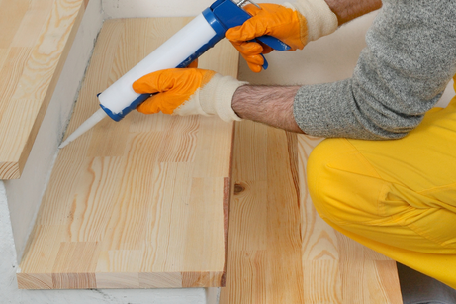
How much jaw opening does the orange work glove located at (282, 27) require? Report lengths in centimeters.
10.3 cm

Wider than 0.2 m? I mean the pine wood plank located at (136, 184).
Yes

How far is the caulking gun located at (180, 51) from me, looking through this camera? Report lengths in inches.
75.7 in

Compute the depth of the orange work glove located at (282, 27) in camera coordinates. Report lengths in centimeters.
199.3 cm

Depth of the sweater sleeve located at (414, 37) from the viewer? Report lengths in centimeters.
156.7 cm

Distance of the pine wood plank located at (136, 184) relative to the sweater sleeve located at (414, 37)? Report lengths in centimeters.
63.3 cm

